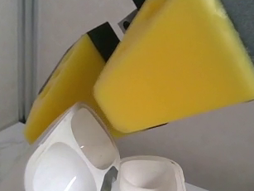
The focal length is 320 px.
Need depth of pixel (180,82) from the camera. About 77mm from the camera.
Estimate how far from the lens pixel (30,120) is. Around 135mm.
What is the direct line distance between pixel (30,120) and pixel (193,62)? 83mm or so.
